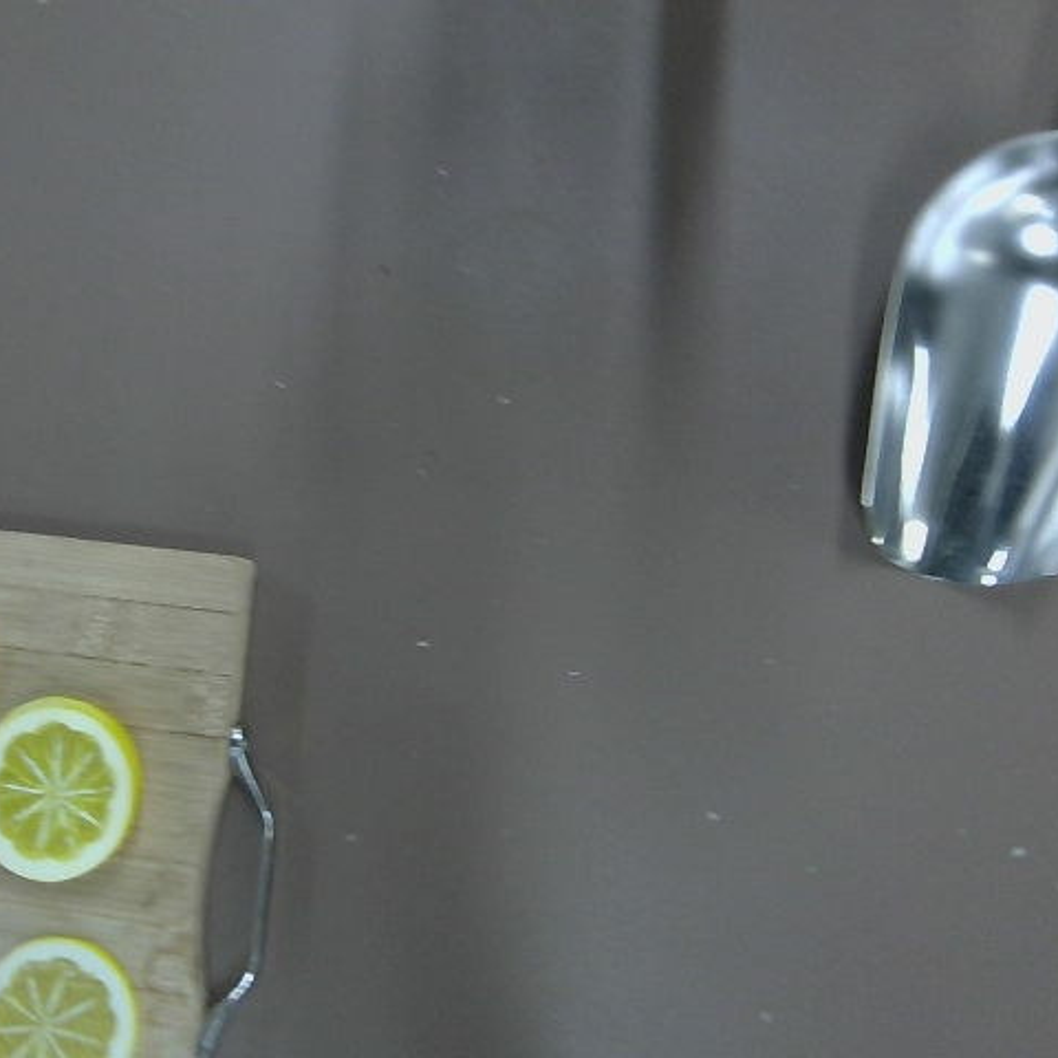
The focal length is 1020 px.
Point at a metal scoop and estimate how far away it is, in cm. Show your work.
Position in the image: (984, 461)
Endpoints: (983, 155), (983, 583)
Size in the image = 583 - 155 = 428 px
True size: about 13.9 cm
Depth = focal length * true size / size in the image = 1020 * 13.9 / 428 = 33.1 cm
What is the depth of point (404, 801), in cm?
37.1
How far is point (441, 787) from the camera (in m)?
0.37
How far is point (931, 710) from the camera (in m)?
0.36
